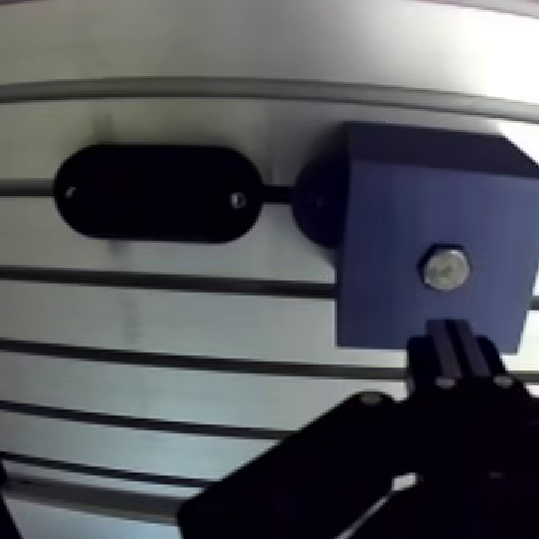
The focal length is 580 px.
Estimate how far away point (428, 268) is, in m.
0.206
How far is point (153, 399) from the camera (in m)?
0.324
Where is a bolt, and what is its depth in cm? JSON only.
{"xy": [445, 268], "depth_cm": 20.6}
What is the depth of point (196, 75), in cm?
23.8
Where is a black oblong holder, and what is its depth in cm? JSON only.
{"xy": [144, 192], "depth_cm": 25.2}
